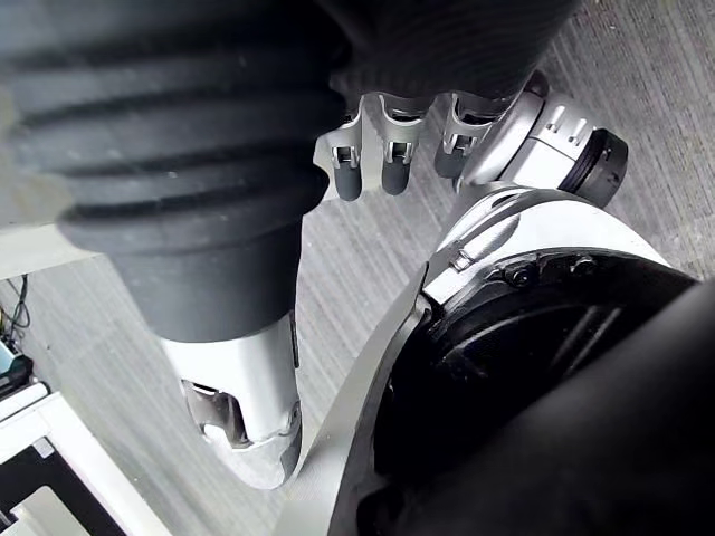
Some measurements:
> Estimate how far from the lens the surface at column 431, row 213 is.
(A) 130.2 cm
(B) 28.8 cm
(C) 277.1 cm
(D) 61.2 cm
D
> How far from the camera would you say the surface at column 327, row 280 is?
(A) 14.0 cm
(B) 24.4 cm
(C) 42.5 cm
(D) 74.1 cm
D
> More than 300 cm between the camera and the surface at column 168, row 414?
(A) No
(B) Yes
A
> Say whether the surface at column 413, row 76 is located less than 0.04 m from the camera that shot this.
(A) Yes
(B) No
B
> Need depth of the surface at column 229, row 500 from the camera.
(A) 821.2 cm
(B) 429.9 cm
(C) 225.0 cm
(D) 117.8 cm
D
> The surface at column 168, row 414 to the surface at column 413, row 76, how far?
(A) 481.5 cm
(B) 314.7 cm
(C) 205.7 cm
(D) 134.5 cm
D
